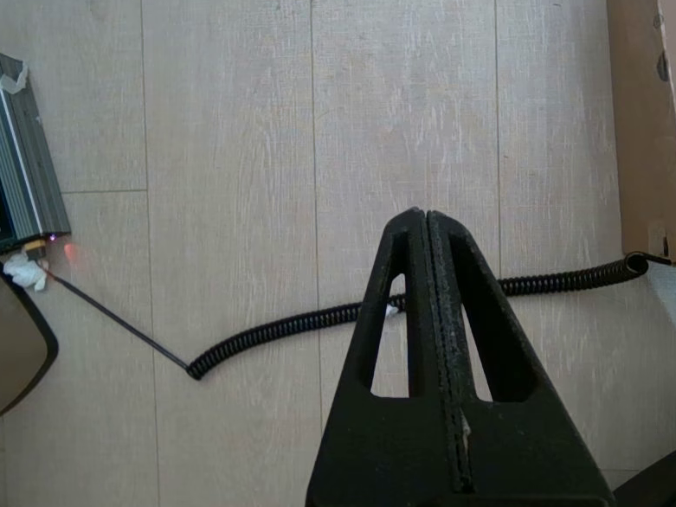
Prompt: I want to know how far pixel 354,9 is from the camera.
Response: I'd say 62.6 cm.

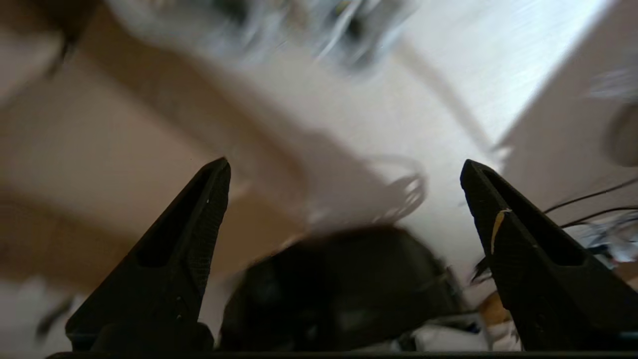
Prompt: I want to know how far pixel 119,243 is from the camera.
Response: I'd say 53.0 cm.

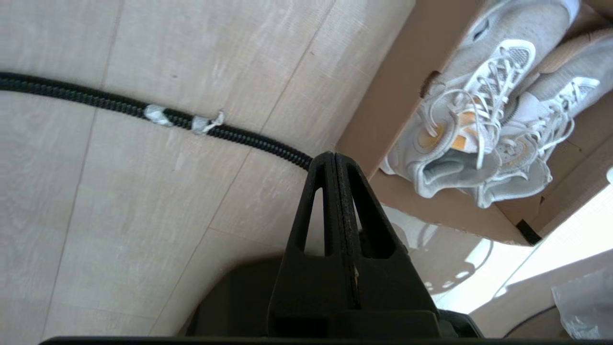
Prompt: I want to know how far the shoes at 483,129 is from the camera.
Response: I'd say 36.3 cm.

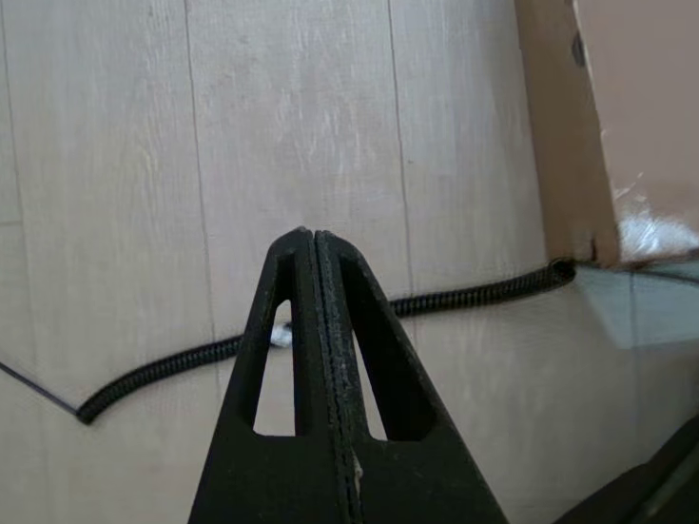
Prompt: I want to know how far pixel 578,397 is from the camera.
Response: I'd say 62.8 cm.

